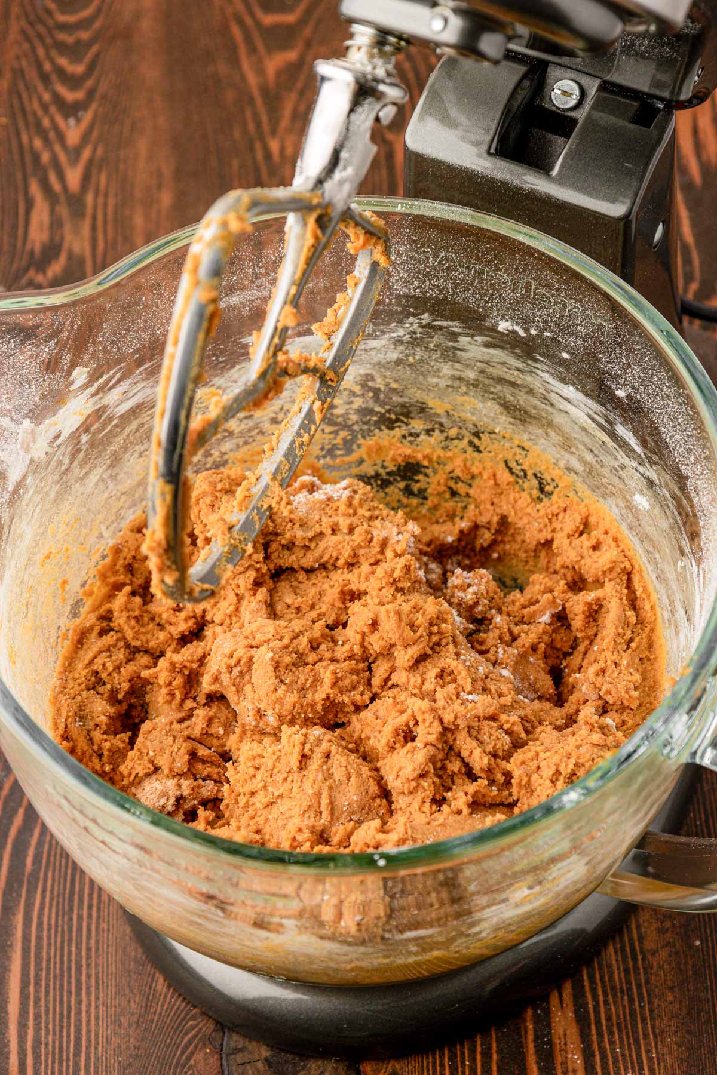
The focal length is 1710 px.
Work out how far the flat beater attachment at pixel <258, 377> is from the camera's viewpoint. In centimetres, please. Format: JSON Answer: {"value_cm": 47.9}
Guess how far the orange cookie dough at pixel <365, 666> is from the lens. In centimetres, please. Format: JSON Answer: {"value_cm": 55.0}
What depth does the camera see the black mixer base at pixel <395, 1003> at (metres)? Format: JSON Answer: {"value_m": 0.560}
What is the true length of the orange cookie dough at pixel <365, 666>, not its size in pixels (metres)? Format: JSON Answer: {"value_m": 0.198}
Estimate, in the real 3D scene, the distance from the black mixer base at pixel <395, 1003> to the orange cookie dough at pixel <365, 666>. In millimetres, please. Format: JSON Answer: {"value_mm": 112}
